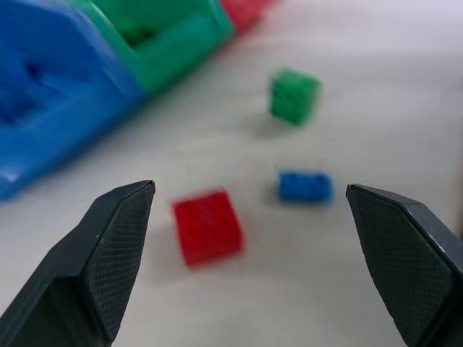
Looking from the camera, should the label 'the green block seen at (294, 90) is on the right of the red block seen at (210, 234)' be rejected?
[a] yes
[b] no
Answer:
b
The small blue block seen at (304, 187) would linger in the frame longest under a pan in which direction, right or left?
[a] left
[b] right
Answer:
b
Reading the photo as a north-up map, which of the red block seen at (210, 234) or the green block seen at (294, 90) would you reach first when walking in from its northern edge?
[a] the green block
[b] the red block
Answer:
a
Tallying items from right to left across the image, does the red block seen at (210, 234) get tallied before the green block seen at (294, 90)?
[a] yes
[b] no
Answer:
b
